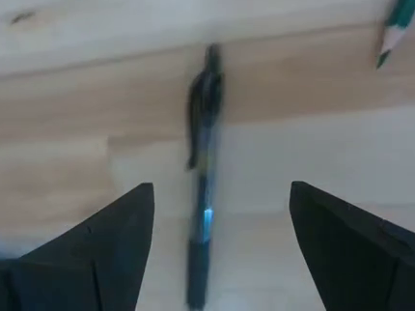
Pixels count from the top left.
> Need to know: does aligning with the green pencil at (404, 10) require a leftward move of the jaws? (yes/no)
No
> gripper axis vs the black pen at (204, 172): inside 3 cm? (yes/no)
Yes
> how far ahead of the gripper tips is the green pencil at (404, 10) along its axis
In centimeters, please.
Still 3 cm.
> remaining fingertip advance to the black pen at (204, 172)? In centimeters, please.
4 cm in the pointing direction.
